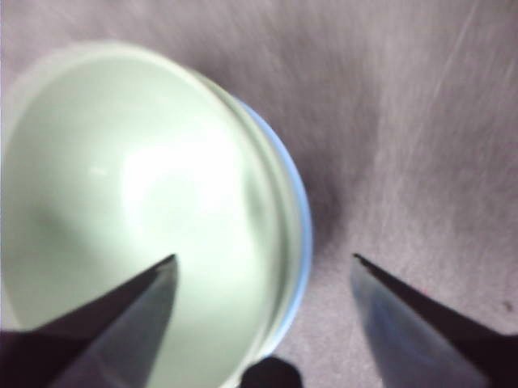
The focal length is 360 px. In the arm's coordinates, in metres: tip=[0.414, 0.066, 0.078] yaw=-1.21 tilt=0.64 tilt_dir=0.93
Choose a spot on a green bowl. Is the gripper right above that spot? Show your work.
Green bowl: at (129, 210)
Spot straight below the gripper: (268, 262)
Error right in the image ≈ -0.102 m
Error up in the image ≈ 0.025 m
Image right, in the arm's axes = (cos(yaw), sin(yaw)) = (cos(-1.21), sin(-1.21)) = (0.353, -0.936)
Image up, in the arm's axes = (-sin(yaw), cos(yaw)) = (0.936, 0.353)
Move = error right × image right + error up × image up = -0.102 × (0.353, -0.936) + 0.025 × (0.936, 0.353) = (-0.013, 0.104) m
Target = tip + move = (0.414, 0.066) + (-0.013, 0.104) = (0.401, 0.170) m
Distance to move = √((-0.013)² + 0.104²) = 0.105 m
Lined up (within 0.02 m)? 0.105 ≥ 0.02, so no
